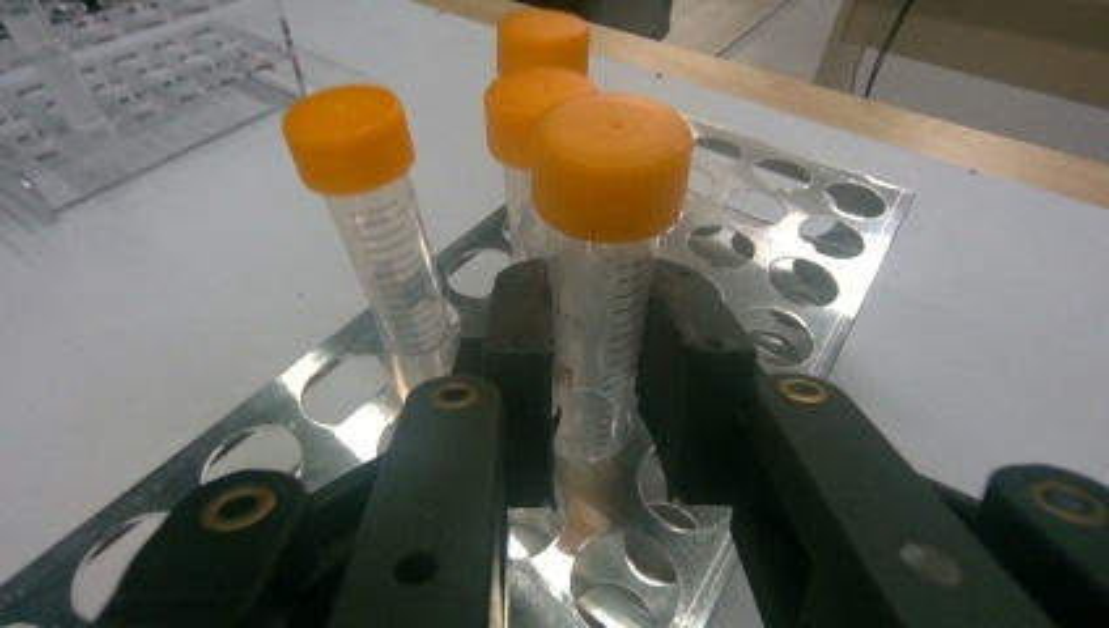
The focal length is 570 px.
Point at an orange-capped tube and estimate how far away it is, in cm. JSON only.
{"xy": [613, 139], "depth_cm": 6.5}
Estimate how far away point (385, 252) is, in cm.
11.2
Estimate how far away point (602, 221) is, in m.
0.067
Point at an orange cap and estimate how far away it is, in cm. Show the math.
Location: (349, 137)
Endpoints: (291, 153), (406, 125)
Apparent size = sqrt((406 - 291)**2 + (153 - 125)**2) = 118 px
Actual size ~ 2.0 cm
Distance = focal length * actual size / apparent size = 570 * 2.0 / 118 = 9.7 cm
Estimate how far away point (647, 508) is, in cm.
10.8
